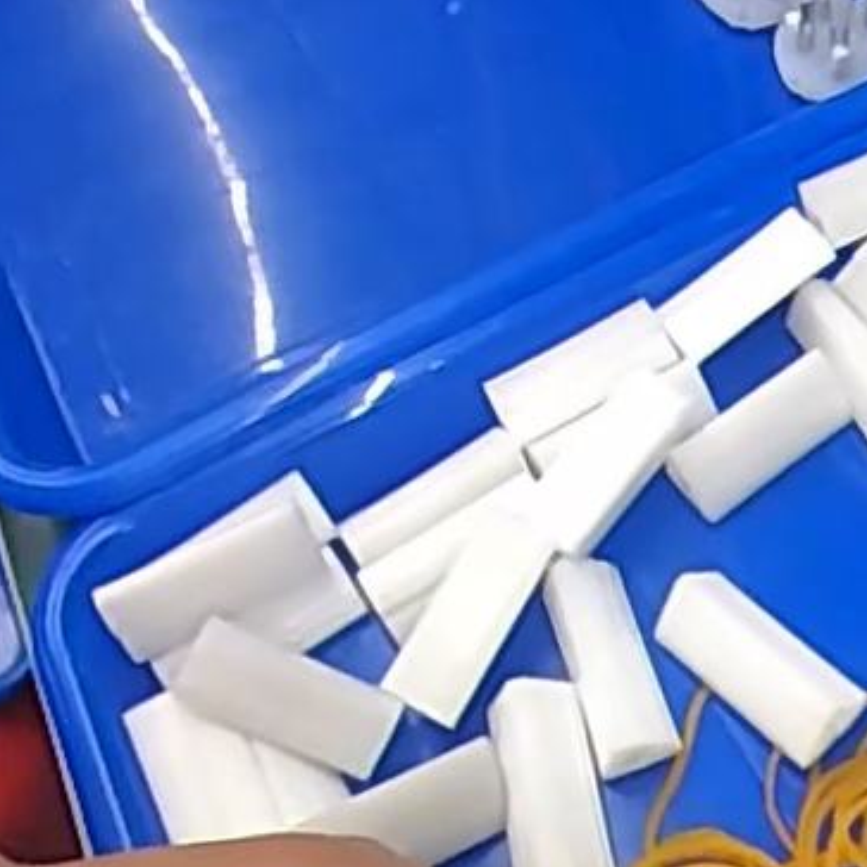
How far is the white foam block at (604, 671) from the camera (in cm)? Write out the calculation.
Endpoints: (574, 560), (644, 771)
Actual span ≈ 4.8 cm
Apparent span = √((644 − 574)² + (771 − 560)²) = 222 px
Focal length ≈ 1430 px
Depth = focal length × actual span / apparent span = 1430 × 4.8 / 222 = 30.9 cm
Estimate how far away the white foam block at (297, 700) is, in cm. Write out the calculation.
Endpoints: (177, 654), (388, 746)
Actual span ≈ 4.8 cm
Apparent span = √((388 − 177)² + (746 − 654)²) = 230 px
Depth = focal length × actual span / apparent span = 1430 × 4.8 / 230 = 29.8 cm
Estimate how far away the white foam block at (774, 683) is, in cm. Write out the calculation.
Endpoints: (667, 595), (841, 737)
Actual span ≈ 4.9 cm
Apparent span = √((841 − 667)² + (737 − 595)²) = 225 px
Depth = focal length × actual span / apparent span = 1430 × 4.9 / 225 = 31.1 cm
